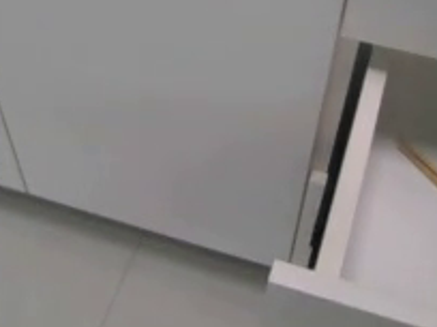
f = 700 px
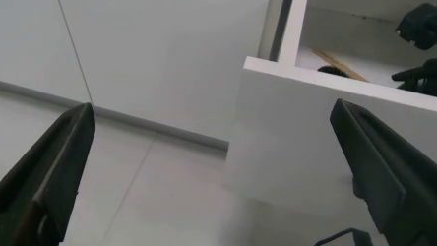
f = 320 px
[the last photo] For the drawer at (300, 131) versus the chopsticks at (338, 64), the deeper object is the chopsticks.
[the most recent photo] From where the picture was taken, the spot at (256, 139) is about 35 centimetres away.
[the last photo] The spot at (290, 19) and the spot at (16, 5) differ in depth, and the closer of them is the spot at (290, 19).
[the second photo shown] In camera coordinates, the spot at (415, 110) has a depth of 28 centimetres.
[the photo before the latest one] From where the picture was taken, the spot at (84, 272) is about 107 centimetres away.
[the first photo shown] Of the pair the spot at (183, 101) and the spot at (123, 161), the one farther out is the spot at (123, 161).
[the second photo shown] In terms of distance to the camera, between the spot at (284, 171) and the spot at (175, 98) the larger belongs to the spot at (175, 98).
